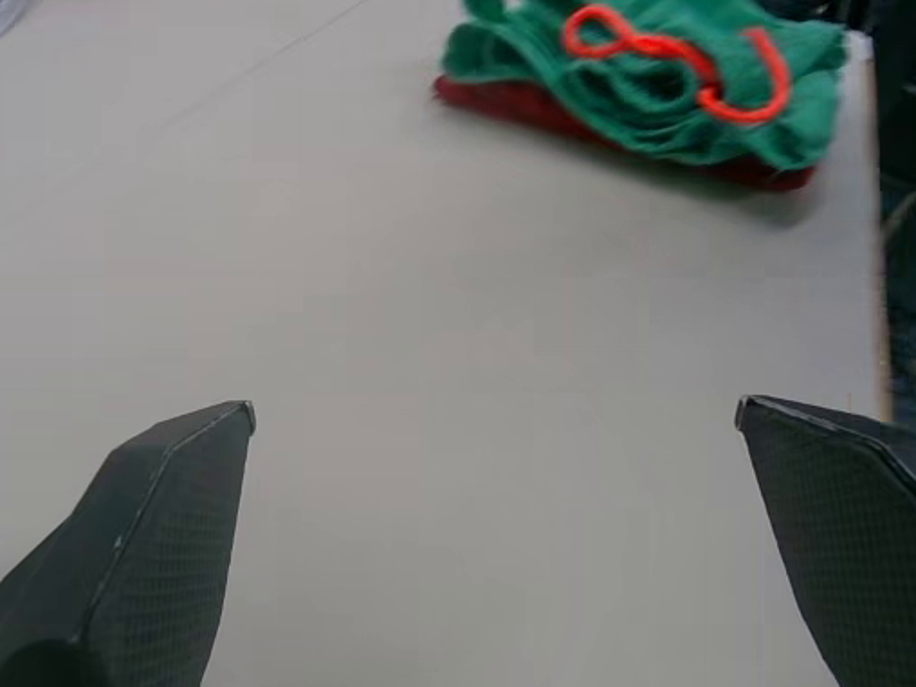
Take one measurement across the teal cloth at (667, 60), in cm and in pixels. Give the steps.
Actual size ≈ 22.7 cm
Edges: (463, 4), (835, 107)
Apparent size = √((835 - 463)² + (107 - 4)²) = 386 px
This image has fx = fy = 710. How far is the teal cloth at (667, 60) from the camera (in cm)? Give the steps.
Distance = focal length · actual size / apparent size = 710 · 22.7 / 386 = 41.8 cm
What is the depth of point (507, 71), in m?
0.429
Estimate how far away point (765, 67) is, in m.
0.381
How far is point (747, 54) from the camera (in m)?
0.387
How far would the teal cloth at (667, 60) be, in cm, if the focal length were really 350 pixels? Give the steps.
Distance = focal length · actual size / apparent size = 350 · 22.7 / 386 = 20.6 cm
